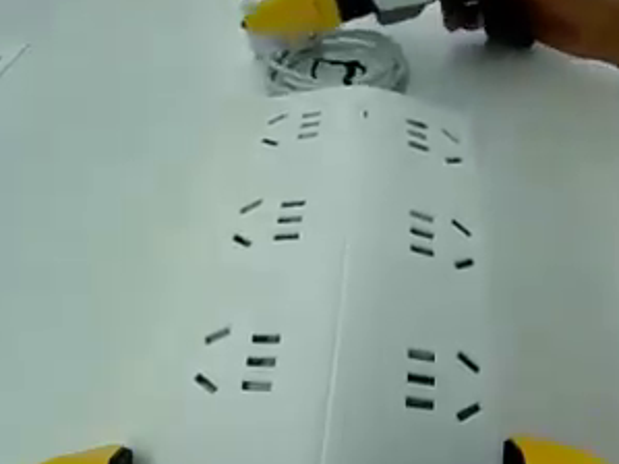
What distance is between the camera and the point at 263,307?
0.118m

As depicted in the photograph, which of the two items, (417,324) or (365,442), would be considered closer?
(365,442)

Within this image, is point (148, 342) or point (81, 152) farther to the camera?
point (81, 152)

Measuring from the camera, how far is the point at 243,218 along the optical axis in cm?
13.9

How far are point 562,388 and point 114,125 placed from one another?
0.789 feet

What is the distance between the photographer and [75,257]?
0.537ft

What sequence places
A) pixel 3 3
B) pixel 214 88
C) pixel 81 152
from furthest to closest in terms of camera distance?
pixel 3 3 > pixel 214 88 > pixel 81 152

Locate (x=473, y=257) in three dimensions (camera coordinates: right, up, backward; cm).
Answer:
(5.2, -0.8, -13.2)

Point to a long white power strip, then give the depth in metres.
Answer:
(338, 330), 0.112 metres

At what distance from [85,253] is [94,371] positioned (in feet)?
0.174

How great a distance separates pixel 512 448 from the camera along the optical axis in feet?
0.318

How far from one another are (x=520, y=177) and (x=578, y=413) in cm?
11.1

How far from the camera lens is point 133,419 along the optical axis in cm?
12.4

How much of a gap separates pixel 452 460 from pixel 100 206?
0.557ft

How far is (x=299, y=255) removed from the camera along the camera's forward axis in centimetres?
12.7

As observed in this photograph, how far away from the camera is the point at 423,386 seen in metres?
0.104

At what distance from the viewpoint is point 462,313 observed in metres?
0.119

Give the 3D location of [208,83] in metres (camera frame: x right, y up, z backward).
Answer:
(-0.057, 0.084, -0.235)

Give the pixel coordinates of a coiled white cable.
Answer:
[328, 61]
